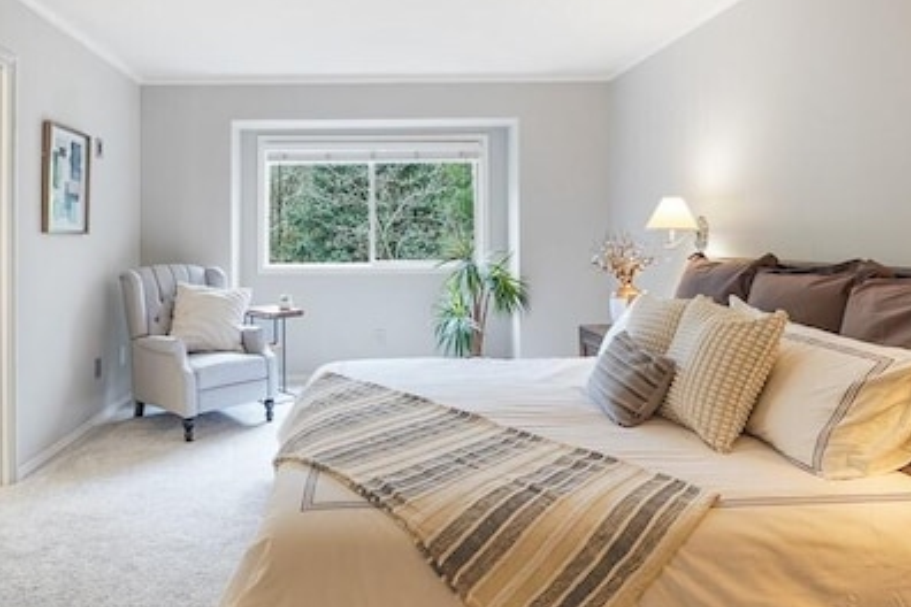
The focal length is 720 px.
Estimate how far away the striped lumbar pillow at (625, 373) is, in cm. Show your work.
Opposite edges: (594, 359), (663, 403)
Physical span ≈ 25.6 cm
Span in the image = √((663 − 594)² + (403 − 359)²) = 82 px
Depth = focal length × physical span ÷ span in the image = 720 × 25.6 ÷ 82 = 224.8 cm
